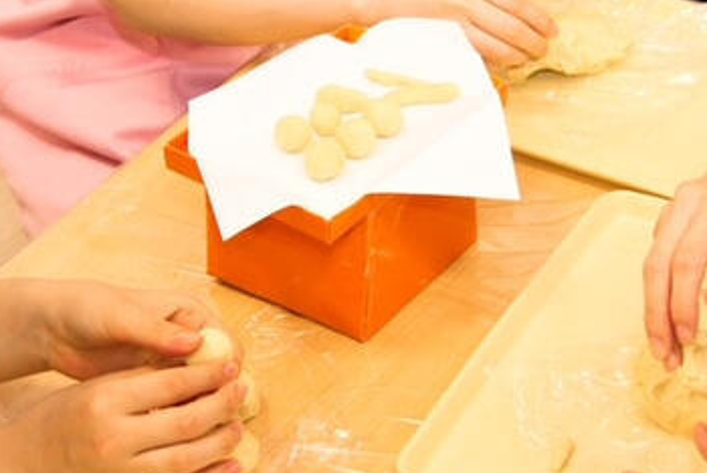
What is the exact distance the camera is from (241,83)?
113 centimetres

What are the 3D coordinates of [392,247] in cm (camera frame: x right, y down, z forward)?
(3, 1, 106)

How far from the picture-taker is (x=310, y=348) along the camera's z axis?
1.06m

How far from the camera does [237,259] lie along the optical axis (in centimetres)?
109

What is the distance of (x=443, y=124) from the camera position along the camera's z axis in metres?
1.09

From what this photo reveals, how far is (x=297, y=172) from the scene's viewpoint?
40.8 inches

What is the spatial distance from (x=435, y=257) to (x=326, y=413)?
157mm

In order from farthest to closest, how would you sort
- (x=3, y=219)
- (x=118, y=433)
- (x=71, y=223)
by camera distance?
1. (x=3, y=219)
2. (x=71, y=223)
3. (x=118, y=433)

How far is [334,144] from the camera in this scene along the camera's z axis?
104 cm

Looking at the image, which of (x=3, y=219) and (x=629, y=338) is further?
(x=3, y=219)

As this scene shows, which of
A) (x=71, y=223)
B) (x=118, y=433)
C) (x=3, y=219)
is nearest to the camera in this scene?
(x=118, y=433)

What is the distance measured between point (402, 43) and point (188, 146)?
195 mm

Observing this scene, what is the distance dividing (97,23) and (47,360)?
22.7 inches

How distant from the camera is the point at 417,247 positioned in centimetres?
108

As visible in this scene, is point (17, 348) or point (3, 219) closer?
point (17, 348)

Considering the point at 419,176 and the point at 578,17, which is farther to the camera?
the point at 578,17

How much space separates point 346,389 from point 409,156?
0.17m

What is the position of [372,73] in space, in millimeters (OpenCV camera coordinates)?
(14, -123, 1123)

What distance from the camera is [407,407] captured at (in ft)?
3.33

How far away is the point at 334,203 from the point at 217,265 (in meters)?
0.13

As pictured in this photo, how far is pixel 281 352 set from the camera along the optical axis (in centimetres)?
106

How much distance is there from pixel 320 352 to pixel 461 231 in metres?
0.15

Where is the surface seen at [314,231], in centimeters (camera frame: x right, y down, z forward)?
(-3, 0, 101)
